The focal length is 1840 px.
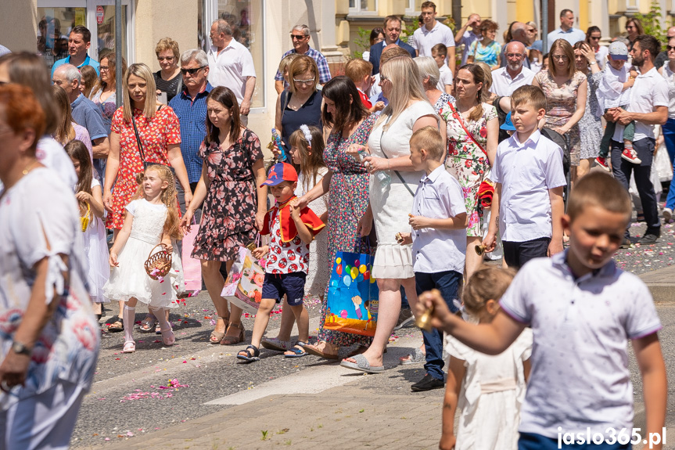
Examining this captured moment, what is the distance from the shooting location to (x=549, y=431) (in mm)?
5800

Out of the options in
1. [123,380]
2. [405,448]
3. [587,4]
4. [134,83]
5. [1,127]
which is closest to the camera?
[1,127]

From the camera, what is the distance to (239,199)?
48.2ft

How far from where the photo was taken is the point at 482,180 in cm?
1596

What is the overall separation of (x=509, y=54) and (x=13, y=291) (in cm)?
1653

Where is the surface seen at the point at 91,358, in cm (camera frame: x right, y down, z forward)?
(-80, 43, 599)

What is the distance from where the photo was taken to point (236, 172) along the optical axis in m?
14.7

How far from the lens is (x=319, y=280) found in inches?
572

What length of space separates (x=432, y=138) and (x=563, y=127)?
8.32 meters

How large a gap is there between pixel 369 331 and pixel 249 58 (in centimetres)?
1032

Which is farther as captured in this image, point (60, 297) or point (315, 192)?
point (315, 192)

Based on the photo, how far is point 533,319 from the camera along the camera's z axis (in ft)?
19.0

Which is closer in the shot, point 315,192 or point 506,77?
point 315,192

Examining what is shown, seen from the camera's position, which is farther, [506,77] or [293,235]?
[506,77]

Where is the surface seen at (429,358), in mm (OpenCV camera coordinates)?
(565, 821, 11388)

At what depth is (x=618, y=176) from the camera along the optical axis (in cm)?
2101

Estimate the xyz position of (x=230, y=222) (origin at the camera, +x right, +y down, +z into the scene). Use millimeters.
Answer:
(-854, -19, 14700)

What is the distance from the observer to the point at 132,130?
16.1m

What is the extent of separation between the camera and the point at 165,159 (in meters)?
16.3

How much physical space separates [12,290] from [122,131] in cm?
1044

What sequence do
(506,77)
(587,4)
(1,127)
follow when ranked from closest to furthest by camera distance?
(1,127), (506,77), (587,4)

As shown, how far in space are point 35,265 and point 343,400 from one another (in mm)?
4981

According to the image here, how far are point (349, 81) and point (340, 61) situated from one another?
23.7 m
